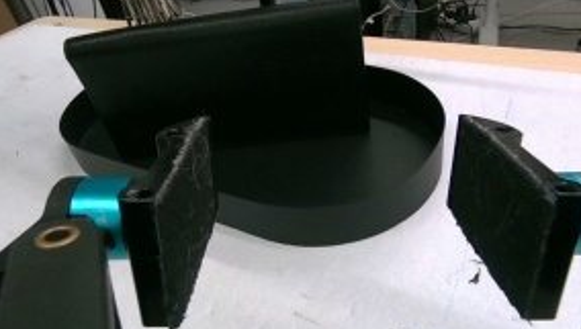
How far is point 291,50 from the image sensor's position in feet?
0.894

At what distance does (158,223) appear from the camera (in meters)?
0.079

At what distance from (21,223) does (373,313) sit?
240 mm

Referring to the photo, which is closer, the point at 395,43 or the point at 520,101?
the point at 520,101

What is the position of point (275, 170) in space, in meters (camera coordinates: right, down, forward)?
(-0.010, 0.004, 0.297)

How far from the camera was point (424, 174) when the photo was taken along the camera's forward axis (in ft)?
0.774

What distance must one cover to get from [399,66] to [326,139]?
11.5 cm

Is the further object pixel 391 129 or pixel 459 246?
pixel 391 129

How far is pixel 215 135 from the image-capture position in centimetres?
31.8

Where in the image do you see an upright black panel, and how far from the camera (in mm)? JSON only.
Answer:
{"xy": [224, 68], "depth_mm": 282}

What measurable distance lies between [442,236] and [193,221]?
0.170m

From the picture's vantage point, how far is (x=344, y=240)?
0.235 metres

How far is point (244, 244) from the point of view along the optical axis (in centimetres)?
25.0

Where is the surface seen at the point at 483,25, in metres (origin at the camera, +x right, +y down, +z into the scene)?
(0.727, -0.522, 1.662)

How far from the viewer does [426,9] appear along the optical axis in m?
1.681

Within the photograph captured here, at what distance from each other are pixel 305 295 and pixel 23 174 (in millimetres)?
255

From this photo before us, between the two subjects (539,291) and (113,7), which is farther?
(113,7)

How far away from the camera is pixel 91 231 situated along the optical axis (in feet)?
0.248

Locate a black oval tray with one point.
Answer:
[397,182]
